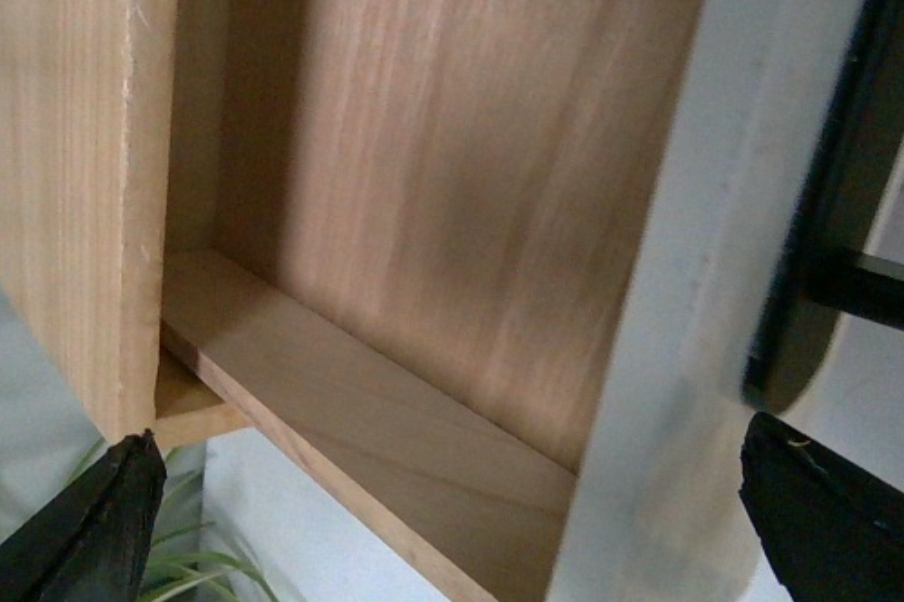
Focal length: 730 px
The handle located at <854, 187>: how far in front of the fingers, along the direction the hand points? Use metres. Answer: 0.008
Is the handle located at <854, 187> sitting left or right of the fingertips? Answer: right
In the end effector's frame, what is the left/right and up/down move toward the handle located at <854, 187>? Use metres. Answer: 0.055 right / 0.032 up
